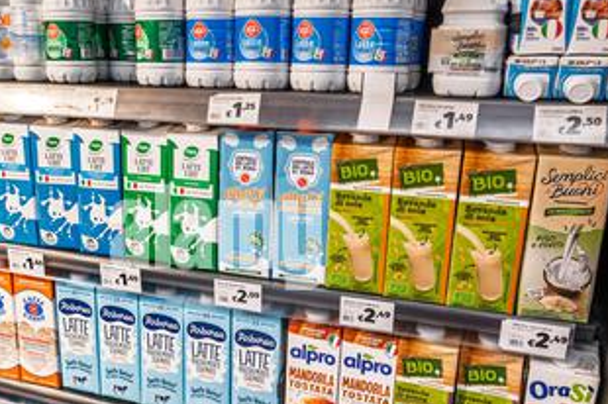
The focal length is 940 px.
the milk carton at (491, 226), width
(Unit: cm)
7.7
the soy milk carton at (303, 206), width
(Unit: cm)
6.5
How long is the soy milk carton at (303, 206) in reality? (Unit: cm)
17.6
